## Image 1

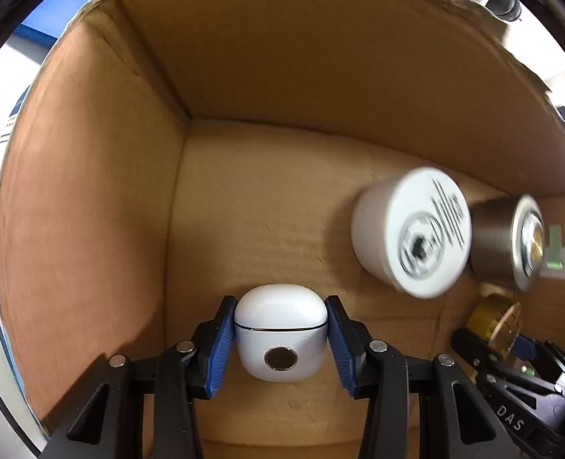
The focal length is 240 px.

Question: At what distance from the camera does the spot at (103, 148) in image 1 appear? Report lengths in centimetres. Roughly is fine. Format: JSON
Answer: {"answer_cm": 6}

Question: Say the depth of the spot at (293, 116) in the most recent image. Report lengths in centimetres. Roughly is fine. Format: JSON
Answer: {"answer_cm": 13}

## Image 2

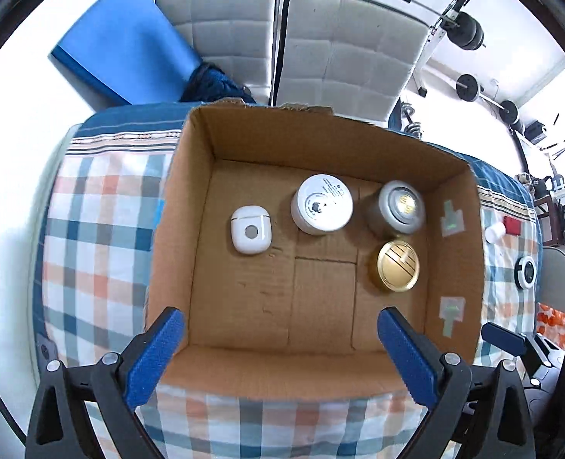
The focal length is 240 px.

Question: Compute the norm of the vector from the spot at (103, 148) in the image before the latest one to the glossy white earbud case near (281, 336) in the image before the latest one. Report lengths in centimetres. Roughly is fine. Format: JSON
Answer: {"answer_cm": 10}

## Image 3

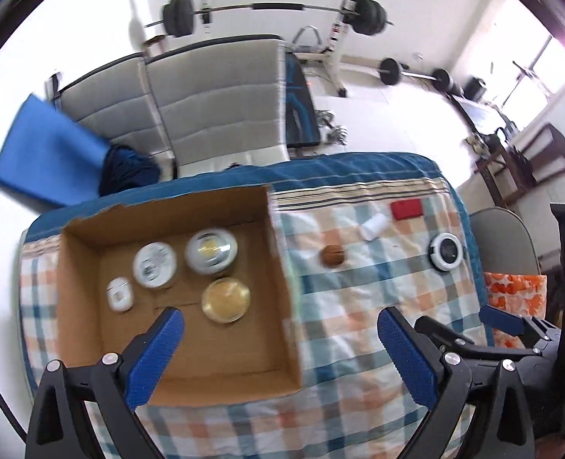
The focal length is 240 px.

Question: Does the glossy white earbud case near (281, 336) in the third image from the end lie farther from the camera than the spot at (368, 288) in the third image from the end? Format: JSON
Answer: {"answer": false}

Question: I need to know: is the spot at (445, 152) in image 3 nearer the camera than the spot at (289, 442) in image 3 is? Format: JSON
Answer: {"answer": false}

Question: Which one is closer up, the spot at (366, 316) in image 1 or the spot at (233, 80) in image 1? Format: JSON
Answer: {"answer": "spot at (233, 80) in image 1"}

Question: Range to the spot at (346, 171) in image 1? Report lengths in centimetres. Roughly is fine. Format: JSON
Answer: {"answer_cm": 14}

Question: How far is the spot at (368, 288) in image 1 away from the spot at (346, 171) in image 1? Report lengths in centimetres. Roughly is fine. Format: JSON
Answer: {"answer_cm": 7}

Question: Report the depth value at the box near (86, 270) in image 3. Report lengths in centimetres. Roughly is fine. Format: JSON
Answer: {"answer_cm": 29}

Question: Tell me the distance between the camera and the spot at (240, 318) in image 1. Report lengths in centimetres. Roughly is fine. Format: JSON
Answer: {"answer_cm": 10}

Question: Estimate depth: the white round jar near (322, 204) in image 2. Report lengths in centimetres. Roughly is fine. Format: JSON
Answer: {"answer_cm": 26}

